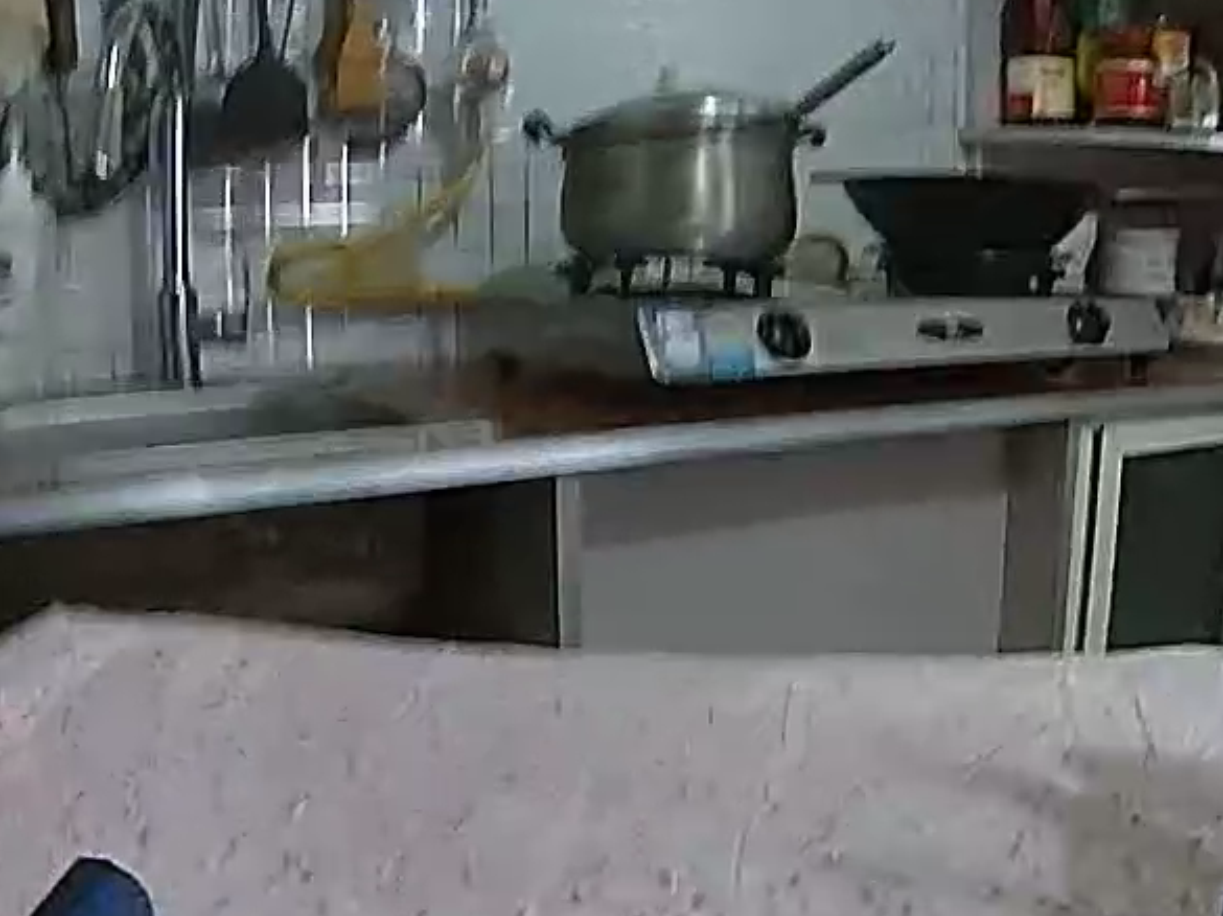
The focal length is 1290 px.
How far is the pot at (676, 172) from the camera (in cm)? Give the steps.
Real size ≈ 17.9 cm
Opposite edges: (710, 93), (748, 269)
Size in pixels = √((748 − 710)² + (269 − 93)²) = 180 px
Distance from the camera = focal length × real size / size in pixels = 1290 × 17.9 / 180 = 128.3 cm
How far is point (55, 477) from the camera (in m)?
0.838
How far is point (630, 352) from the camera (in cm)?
112.5
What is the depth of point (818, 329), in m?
1.196
